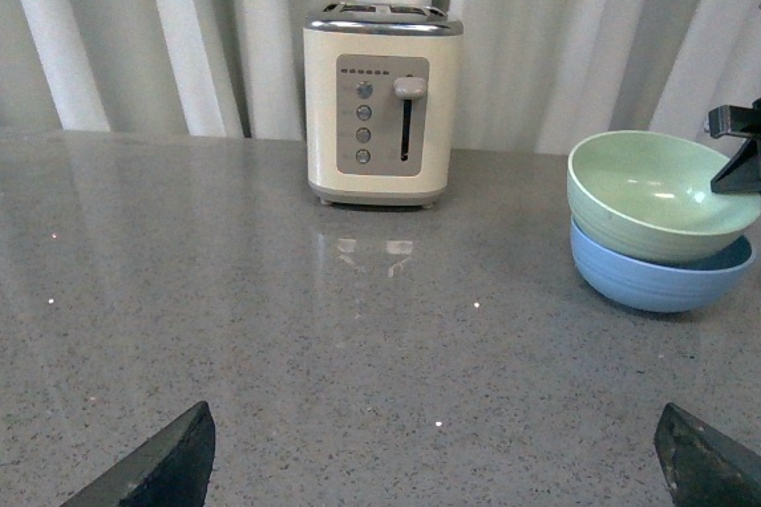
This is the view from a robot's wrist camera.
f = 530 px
Q: In which lateral direction, left or right, does the green bowl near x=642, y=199 sit relative to the gripper? Reply in plain English.
A: That's right.
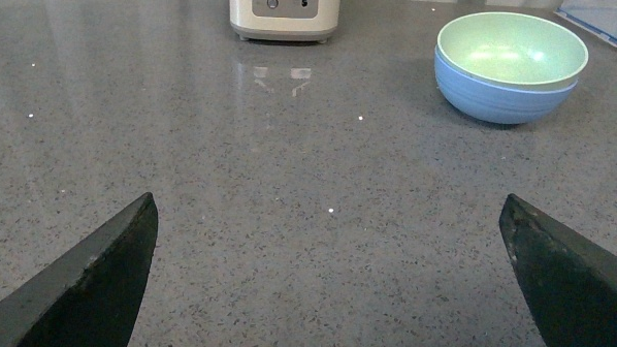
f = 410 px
Q: In which lateral direction, left or right, does the green bowl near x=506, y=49 sit relative to the gripper? Reply in plain English.
A: That's right.
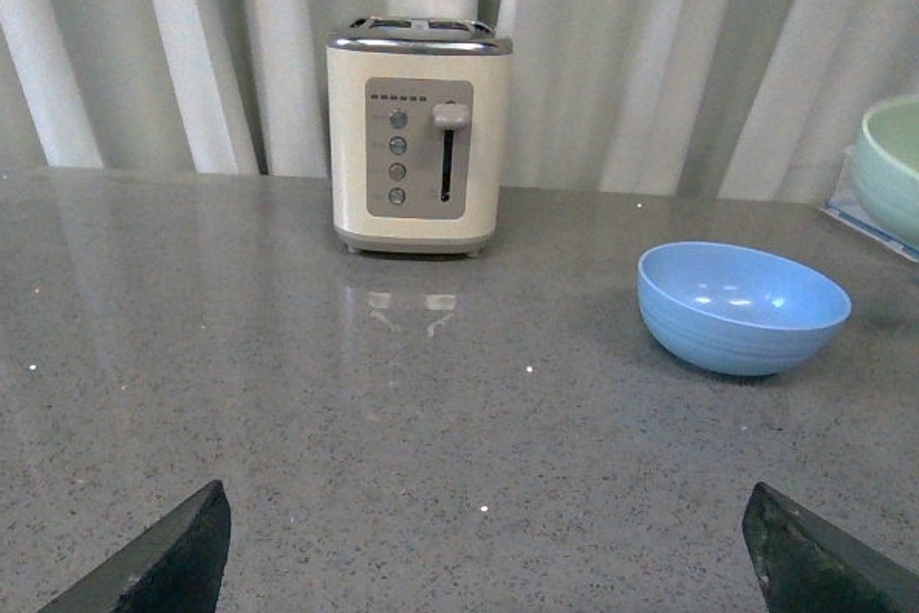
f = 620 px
Q: In which lateral direction, left or right, does the green bowl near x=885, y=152 sit relative to the gripper? Reply in plain English.
A: That's right.
